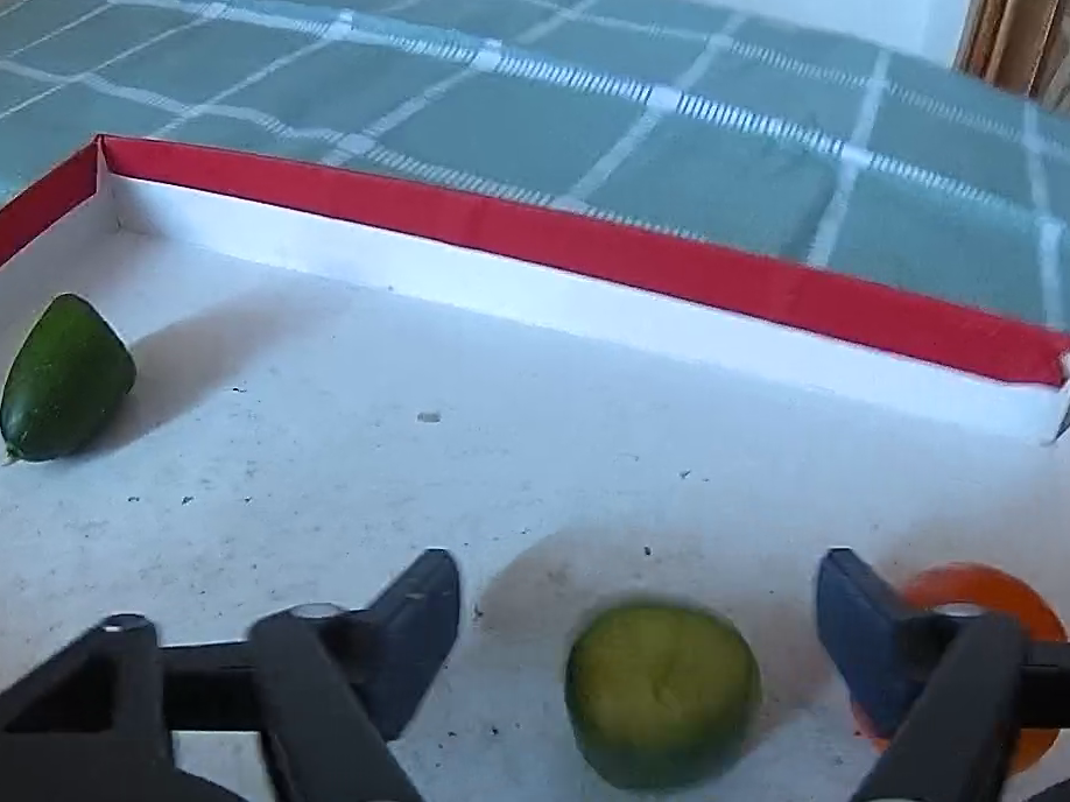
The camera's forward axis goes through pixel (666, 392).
Using the camera axes x right, y forward, z up, what are the x, y, z coordinates of the cucumber stub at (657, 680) in cm?
Answer:
(0.3, 13.1, -5.1)
